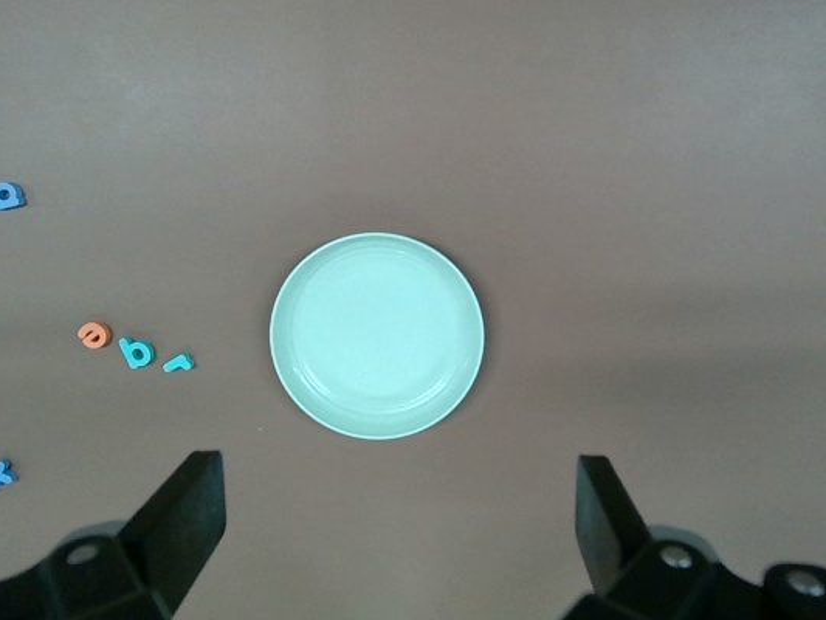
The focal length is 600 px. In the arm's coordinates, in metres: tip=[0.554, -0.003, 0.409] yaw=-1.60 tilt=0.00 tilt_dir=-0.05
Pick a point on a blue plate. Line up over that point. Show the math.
Blue plate: pixel (377, 318)
Going straight down, the gripper lands at: (429, 266)
Gap right in the picture ≈ -0.052 m
Gap up in the picture ≈ -0.050 m
Picture right, in the arm's axes = (cos(yaw), sin(yaw)) = (cos(-1.60), sin(-1.60)) = (-0.029, -1.000)
Picture up, in the arm's axes = (-sin(yaw), cos(yaw)) = (1.000, -0.029)
Move = gap right * picture right + gap up * picture up = -0.052 * (-0.029, -1.000) + (-0.050) * (1.000, -0.029) = (-0.048, 0.053) m
Goal = tip + move = (0.554, -0.003) + (-0.048, 0.053) = (0.506, 0.050) m
Distance to move = sqrt((-0.048)^2 + 0.053^2) = 0.072 m
Lined up already (within 0.02 m)? 0.072 >= 0.02, so no
